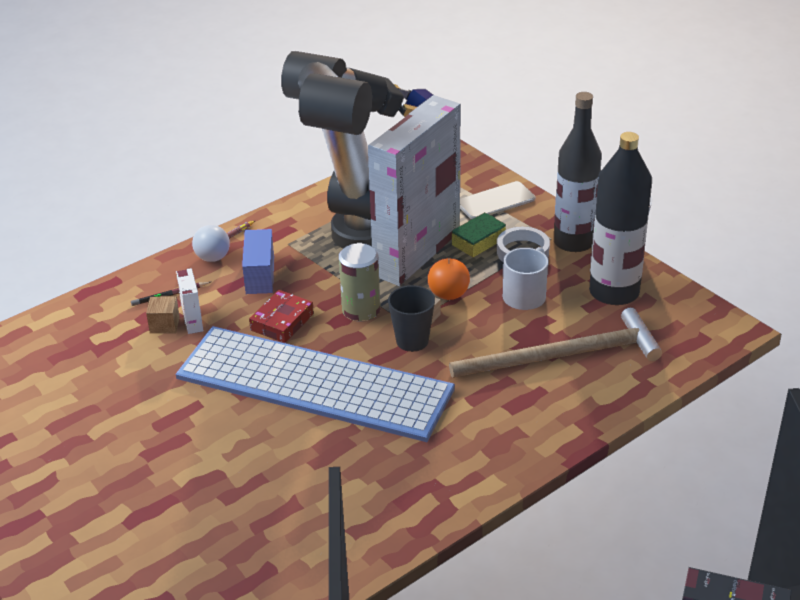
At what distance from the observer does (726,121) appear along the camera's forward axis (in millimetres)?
4073

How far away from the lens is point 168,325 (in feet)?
7.363

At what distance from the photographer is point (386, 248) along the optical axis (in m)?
2.308

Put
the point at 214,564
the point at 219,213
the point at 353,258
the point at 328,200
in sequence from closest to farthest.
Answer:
the point at 214,564 < the point at 353,258 < the point at 328,200 < the point at 219,213

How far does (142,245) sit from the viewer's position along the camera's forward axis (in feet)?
11.902

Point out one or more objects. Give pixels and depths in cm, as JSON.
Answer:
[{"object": "hammer", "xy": [565, 348], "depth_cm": 216.9}, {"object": "keyboard", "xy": [318, 383], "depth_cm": 212.2}]

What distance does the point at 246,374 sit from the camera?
2.142m

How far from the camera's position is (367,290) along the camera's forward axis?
7.298 feet

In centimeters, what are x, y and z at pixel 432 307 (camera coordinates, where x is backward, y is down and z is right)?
(-215.7, 1.2, 5.3)

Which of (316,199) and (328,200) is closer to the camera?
(328,200)

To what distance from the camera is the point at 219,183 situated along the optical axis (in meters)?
3.862

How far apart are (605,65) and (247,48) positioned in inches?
47.48

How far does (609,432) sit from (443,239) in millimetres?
548

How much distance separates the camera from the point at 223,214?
3.737m

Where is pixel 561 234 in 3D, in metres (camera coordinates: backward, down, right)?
(-2.402, -0.118, 0.292)

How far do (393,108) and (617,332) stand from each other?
0.665 meters

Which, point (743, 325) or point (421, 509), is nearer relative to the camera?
point (421, 509)

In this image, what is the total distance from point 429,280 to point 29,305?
1.523 meters
